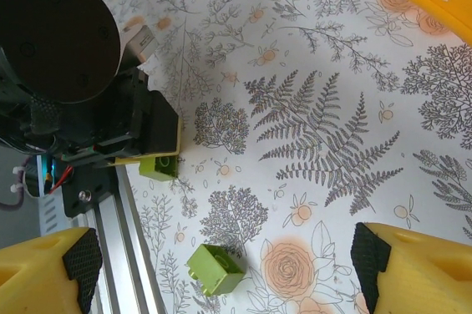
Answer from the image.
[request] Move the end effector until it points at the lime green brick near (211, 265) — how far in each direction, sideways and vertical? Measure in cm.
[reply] 0.8 centimeters left / 12.7 centimeters down
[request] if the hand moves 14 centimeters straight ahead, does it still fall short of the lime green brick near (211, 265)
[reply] No
